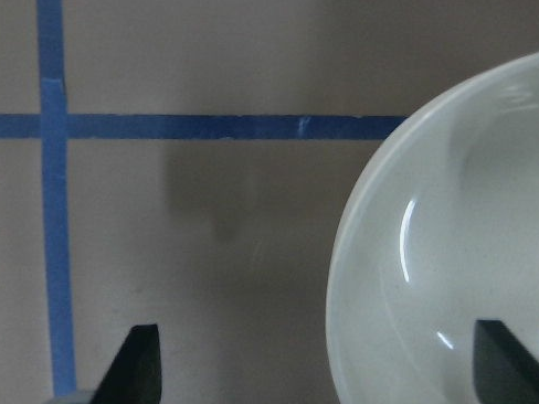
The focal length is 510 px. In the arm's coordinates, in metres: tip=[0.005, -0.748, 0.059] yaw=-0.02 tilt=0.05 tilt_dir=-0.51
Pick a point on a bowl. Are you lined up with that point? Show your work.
Bowl: at (485, 211)
Going straight down, the gripper lands at: (298, 269)
Gap right in the picture ≈ 0.076 m
Gap up in the picture ≈ 0.025 m
Picture right, in the arm's axes = (cos(yaw), sin(yaw)) = (cos(-0.02), sin(-0.02)) = (1.000, -0.020)
Picture up, in the arm's axes = (-sin(yaw), cos(yaw)) = (0.020, 1.000)
Move = gap right × picture right + gap up × picture up = 0.076 × (1.000, -0.020) + 0.025 × (0.020, 1.000) = (0.076, 0.023) m
Goal = tip + move = (0.005, -0.748) + (0.076, 0.023) = (0.081, -0.725) m
Distance to move = √(0.076² + 0.023²) = 0.079 m
Lined up (within 0.02 m)? 0.079 ≥ 0.02, so no
